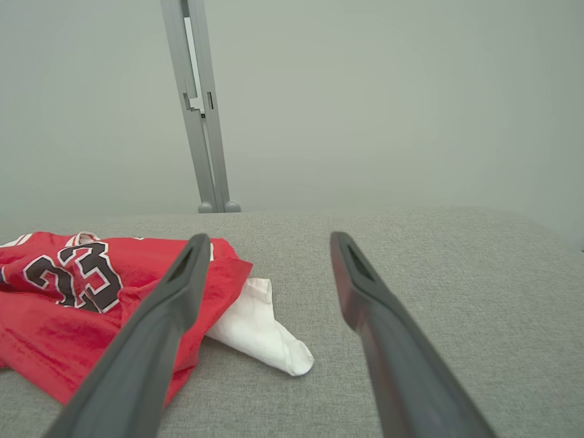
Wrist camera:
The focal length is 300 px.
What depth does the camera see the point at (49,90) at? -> 60.0 cm
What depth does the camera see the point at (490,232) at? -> 39.1 cm
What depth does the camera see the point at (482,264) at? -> 33.1 cm
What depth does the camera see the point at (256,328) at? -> 22.8 cm
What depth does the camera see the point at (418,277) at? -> 31.1 cm
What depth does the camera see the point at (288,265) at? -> 32.6 cm
